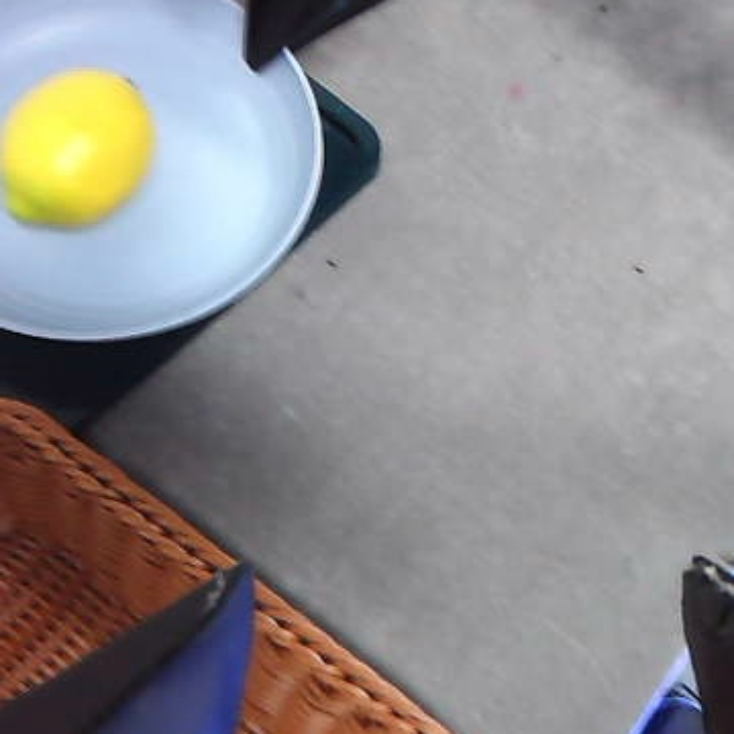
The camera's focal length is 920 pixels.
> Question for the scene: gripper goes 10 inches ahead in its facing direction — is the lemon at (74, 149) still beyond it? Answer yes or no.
yes
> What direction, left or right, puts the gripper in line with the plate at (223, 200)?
From what I can see, left.
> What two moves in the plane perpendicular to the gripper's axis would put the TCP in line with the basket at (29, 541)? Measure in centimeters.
Shift 19.1 centimeters left and 12.4 centimeters down.
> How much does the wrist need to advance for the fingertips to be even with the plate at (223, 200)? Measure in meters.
About 0.377 meters.
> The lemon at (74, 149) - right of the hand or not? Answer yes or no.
no
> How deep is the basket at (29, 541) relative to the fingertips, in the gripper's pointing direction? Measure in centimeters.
The basket at (29, 541): 24.1 centimeters.
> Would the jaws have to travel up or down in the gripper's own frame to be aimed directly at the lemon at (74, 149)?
Go up.
